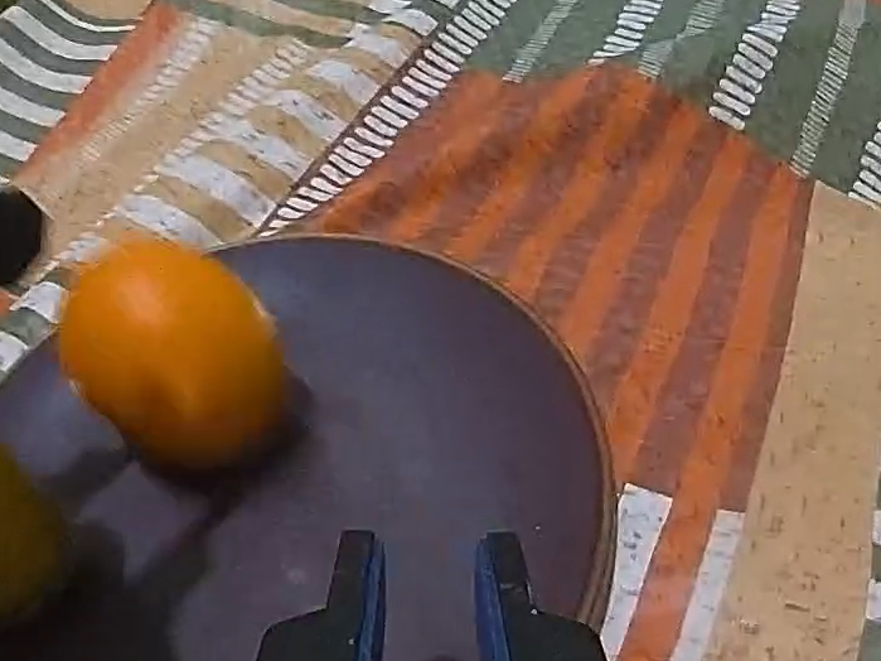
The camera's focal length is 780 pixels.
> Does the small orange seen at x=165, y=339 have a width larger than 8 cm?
no
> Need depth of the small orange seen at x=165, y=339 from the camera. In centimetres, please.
Depth: 17.3 cm.
